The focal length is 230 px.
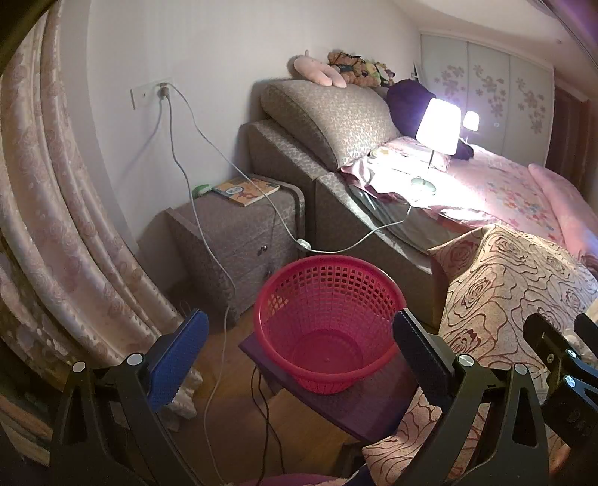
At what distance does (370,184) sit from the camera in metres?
0.844

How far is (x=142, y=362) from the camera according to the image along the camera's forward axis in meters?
0.062

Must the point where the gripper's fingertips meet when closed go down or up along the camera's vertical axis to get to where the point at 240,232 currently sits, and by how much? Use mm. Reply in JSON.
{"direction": "up", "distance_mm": 91}

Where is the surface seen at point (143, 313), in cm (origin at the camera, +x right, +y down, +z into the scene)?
(-46.4, 19.3, 55.5)

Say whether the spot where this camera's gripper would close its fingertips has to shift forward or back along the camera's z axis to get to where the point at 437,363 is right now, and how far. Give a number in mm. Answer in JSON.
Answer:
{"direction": "back", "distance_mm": 66}

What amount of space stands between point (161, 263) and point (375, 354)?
95.4 cm

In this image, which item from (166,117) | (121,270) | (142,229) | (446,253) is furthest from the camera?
(142,229)

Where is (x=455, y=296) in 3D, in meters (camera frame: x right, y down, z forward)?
(0.266, 0.080, 0.323)

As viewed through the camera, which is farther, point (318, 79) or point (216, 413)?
point (318, 79)

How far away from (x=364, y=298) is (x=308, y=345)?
15.5cm

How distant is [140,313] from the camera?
0.541 m

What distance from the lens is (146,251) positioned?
0.836m

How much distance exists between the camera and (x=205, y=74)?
69.5 centimetres

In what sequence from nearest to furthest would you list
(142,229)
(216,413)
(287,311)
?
(287,311) → (216,413) → (142,229)

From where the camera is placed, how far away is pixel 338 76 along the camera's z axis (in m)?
1.026

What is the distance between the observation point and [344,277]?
38.5cm

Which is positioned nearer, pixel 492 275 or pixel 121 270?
pixel 492 275

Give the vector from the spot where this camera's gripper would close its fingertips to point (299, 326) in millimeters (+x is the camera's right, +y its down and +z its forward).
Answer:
(1, 111, 290)

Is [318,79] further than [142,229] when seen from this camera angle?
Yes

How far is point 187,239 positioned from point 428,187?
3.074 feet

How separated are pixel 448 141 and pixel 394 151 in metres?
0.440

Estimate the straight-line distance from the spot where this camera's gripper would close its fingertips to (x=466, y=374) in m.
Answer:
0.096

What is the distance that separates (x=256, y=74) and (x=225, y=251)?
0.852 m

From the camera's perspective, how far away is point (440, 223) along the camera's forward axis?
691mm

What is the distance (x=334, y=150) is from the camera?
2.863 ft

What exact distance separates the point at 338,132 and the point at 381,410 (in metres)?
0.962

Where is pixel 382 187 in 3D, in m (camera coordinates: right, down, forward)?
(0.318, -0.236, 0.825)
